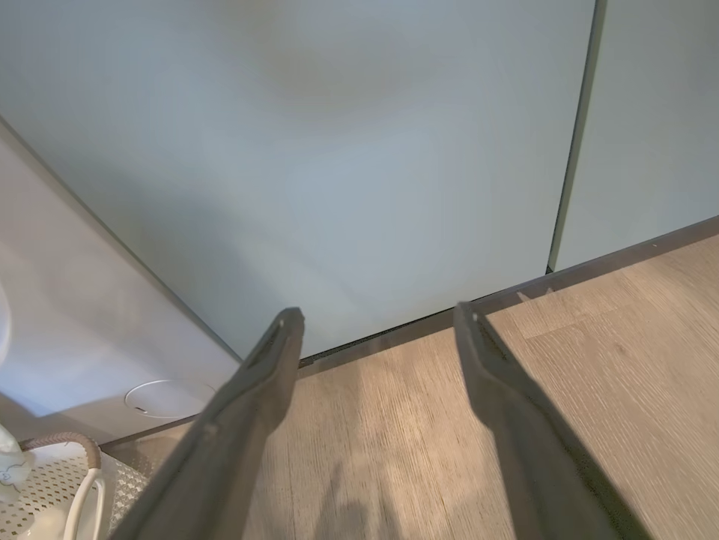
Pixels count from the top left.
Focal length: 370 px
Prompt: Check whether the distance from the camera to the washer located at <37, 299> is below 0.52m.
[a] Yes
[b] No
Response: [a]

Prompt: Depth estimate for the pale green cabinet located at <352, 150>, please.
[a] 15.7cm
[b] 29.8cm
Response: [b]

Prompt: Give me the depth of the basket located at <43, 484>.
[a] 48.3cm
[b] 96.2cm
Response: [a]

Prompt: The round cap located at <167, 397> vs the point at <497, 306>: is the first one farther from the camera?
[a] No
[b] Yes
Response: [a]

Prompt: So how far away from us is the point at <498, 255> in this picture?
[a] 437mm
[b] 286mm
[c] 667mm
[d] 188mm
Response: [a]

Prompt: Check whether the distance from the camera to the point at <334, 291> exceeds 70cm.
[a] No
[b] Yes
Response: [a]

